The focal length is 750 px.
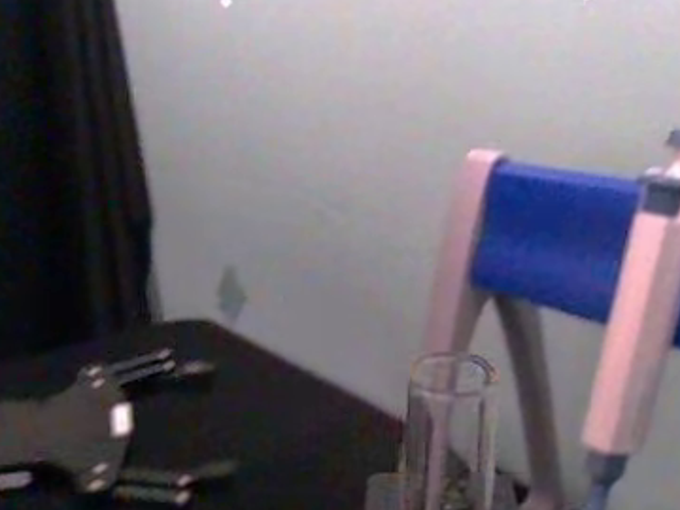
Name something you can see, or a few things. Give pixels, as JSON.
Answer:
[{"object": "test tube", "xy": [448, 507]}]

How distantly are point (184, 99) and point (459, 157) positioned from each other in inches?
17.08

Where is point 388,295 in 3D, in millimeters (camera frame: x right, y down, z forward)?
(44, 36, 660)

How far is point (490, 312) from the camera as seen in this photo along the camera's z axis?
566 mm

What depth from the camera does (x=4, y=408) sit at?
410 mm

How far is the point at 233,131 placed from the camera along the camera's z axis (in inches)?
31.87

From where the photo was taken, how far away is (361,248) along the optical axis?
2.219 feet

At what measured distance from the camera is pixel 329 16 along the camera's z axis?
25.35 inches

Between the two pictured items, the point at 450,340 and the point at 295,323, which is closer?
the point at 450,340

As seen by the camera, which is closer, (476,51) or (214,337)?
(476,51)

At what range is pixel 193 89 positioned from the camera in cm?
85.7

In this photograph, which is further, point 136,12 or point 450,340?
point 136,12

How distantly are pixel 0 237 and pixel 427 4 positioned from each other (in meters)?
0.660

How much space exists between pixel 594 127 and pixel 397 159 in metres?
0.192

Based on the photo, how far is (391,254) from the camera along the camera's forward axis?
646 millimetres

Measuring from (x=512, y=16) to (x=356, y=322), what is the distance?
0.327 metres

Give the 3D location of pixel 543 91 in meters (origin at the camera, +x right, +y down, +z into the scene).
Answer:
(0.135, -0.109, 0.485)

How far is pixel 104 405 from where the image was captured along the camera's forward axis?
0.421m
